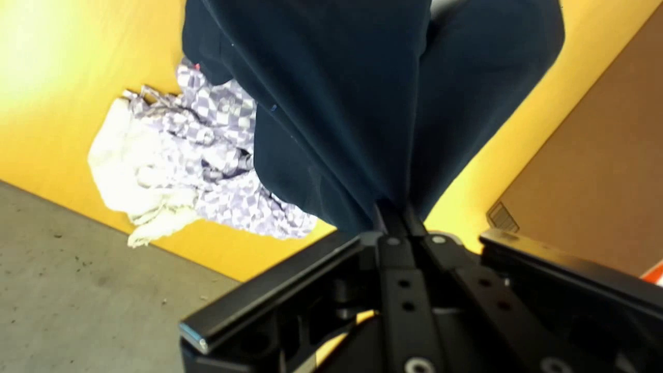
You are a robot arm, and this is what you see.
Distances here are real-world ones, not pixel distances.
Straight-line distance, the spot at pixel <142, 338> to the spot at pixel <130, 33>: 45.8 centimeters.
The z-distance from the camera to the spot at pixel <535, 102> is 59.1 centimeters.
Seen from the camera, the spot at pixel <130, 33> lies at a depth of 50.8 centimeters.
The depth of the spot at pixel <142, 338> is 60.7 centimeters.
distance from the spot at pixel <535, 102> to the spot at pixel <285, 208> is roughly 42.2 centimeters
The scene depth at the spot at pixel <616, 157> is 48.0 centimeters.
Comparing the spot at pixel <285, 208> with the spot at pixel <219, 336>, the nearer to the camera is the spot at pixel <219, 336>.
The spot at pixel <245, 321> appears at a camera distance of 8.7 centimeters.
